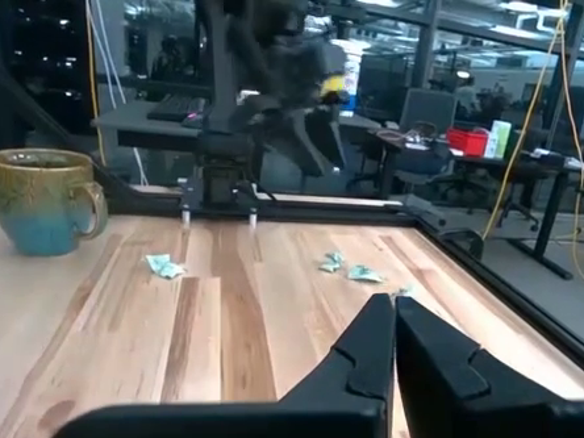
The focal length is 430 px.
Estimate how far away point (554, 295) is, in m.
2.796
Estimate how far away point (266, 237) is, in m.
0.669
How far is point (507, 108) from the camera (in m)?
3.929
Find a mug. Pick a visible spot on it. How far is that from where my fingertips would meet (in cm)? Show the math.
Where the fingertips would meet: at (399, 311), depth ≈ 10.9 cm
Mug: at (50, 204), depth ≈ 47.1 cm
Forward = object depth - fingertip depth = 47.1 - 10.9 = 36.2 cm
Right of the fingertips ≈ -35.3 cm
Down from the fingertips ≈ -5.6 cm
Distance = √(forward² + right² + down²) = √(36.2² + (-35.3)² + (-5.6)²) = 50.9 cm
